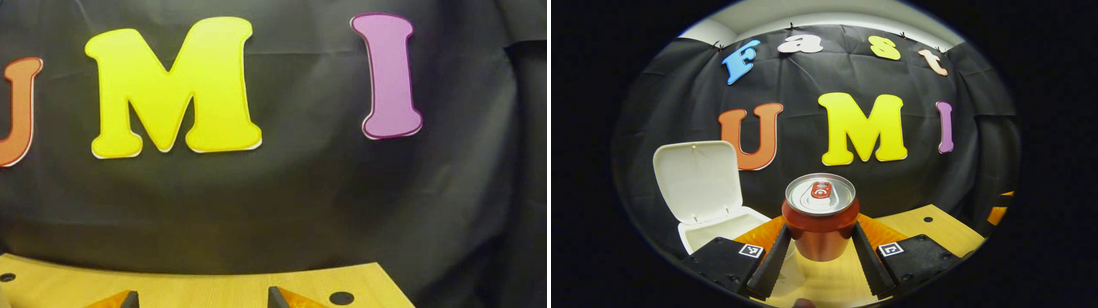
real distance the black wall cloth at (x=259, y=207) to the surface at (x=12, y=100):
27 inches
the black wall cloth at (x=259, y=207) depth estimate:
26 inches
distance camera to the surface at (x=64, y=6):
21 inches
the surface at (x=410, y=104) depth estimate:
25 inches
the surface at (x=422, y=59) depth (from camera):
25 inches
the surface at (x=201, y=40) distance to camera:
23 inches
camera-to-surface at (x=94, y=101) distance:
22 inches
